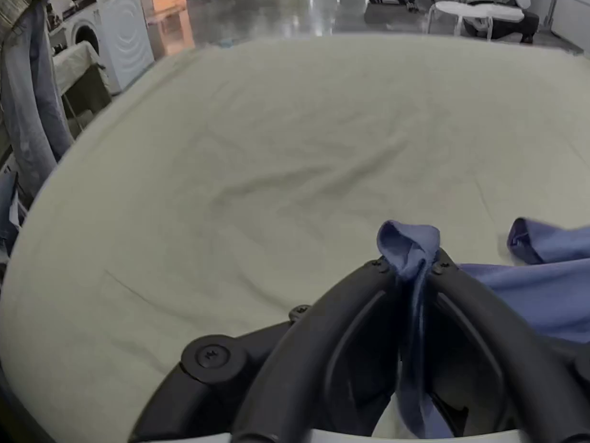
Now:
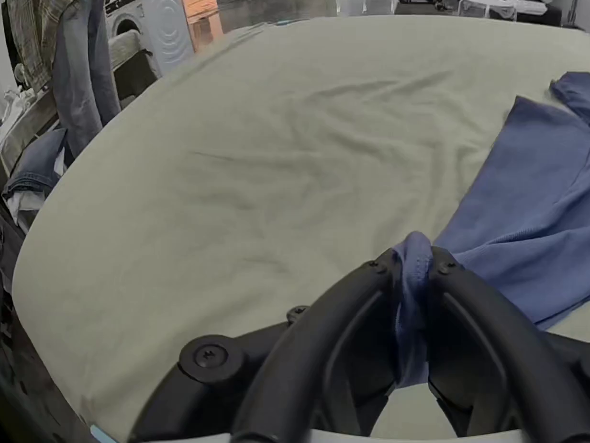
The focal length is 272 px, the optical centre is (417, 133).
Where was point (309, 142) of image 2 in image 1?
[209, 280]
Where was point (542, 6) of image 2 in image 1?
[519, 12]
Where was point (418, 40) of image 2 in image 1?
[367, 81]
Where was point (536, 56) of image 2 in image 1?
[513, 102]
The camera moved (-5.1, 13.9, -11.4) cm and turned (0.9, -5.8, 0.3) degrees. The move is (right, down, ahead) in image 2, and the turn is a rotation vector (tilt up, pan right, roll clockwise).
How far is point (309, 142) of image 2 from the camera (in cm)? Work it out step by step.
Same point in image 1: (209, 280)
Lens distortion: too large to triangulate
Depth ≈ 32.3 cm
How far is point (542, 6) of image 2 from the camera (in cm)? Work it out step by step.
Same point in image 1: (519, 12)
Lens distortion: too large to triangulate
Depth ≈ 231.1 cm
